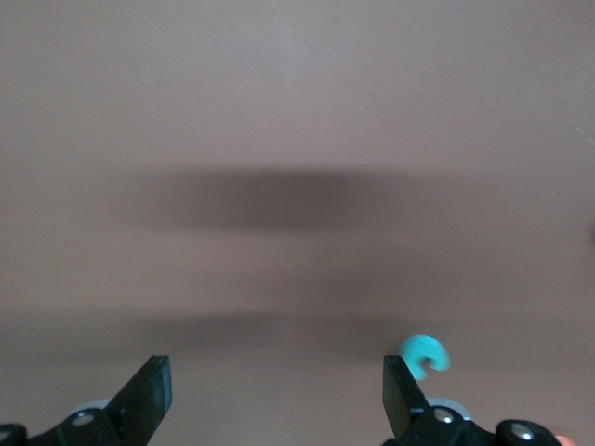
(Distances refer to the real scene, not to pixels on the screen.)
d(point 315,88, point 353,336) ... 13.6 centimeters.
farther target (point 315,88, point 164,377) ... Point 315,88.
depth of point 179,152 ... 17.5 centimeters.
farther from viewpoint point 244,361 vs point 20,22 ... Point 244,361.
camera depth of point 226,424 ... 21.8 centimeters.
